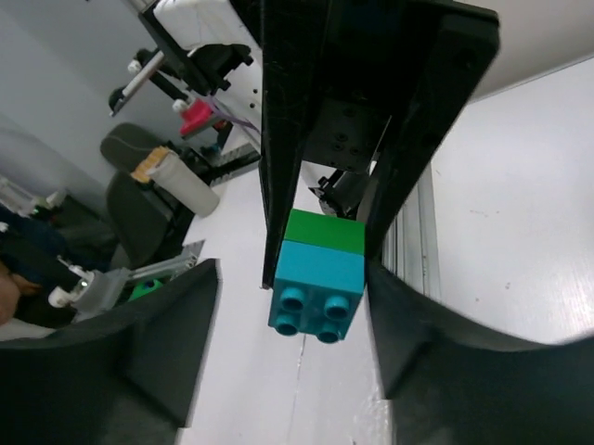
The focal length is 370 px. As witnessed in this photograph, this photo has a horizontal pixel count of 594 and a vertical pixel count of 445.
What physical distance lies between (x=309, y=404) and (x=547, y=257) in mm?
367

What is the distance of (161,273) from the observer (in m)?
0.924

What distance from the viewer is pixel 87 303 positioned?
0.952 m

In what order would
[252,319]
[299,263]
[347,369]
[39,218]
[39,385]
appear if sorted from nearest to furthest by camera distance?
1. [39,385]
2. [299,263]
3. [347,369]
4. [252,319]
5. [39,218]

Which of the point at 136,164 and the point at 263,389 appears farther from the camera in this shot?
the point at 136,164

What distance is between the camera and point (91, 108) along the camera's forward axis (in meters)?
2.575

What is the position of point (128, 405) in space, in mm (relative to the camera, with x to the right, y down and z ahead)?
(-38, 40, 77)

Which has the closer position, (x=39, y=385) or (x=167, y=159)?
(x=39, y=385)

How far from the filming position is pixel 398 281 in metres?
0.116

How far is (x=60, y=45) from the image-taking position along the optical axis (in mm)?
2348

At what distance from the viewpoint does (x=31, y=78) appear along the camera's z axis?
7.624ft

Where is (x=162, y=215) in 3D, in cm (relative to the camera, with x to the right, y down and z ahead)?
(-85.3, -2.6, 218.0)

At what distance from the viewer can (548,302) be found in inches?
16.32

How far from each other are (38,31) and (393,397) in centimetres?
304.8

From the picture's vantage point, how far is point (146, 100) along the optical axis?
265.6 centimetres

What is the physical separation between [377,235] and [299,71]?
74 mm

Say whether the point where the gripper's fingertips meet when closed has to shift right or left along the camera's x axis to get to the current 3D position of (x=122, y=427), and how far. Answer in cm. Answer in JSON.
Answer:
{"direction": "left", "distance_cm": 3.3}

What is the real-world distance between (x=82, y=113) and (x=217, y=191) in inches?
82.00

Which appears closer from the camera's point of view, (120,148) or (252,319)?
(252,319)

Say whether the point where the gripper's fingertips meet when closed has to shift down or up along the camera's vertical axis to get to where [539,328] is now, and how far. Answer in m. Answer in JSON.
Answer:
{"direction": "down", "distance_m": 0.103}

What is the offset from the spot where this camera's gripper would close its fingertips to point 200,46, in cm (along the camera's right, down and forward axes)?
(-10.9, -21.1, 25.1)

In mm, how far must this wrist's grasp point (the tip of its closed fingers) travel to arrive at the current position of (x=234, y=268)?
671

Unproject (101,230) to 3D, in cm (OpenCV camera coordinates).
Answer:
(-146.7, 7.6, 260.6)

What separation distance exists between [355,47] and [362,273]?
3.53 inches

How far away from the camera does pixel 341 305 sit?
4.92 inches

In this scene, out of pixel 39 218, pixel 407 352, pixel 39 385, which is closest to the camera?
pixel 39 385

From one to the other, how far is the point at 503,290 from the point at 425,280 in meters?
0.105
